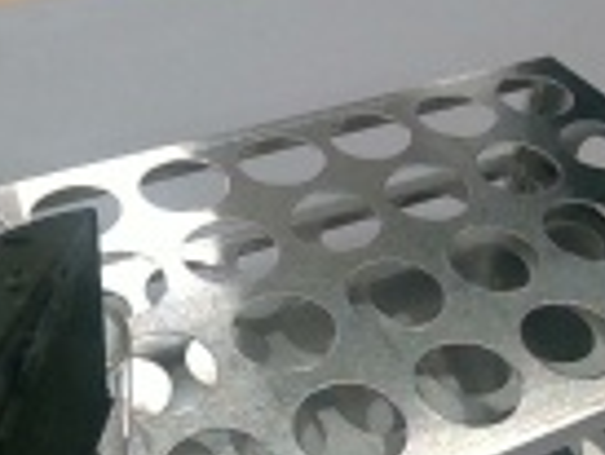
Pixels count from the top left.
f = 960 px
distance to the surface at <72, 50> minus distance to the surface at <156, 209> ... 188mm
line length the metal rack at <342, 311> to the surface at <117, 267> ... 44mm
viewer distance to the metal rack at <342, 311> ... 176mm
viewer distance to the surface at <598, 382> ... 168mm
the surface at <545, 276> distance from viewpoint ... 186mm
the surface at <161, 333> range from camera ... 170mm
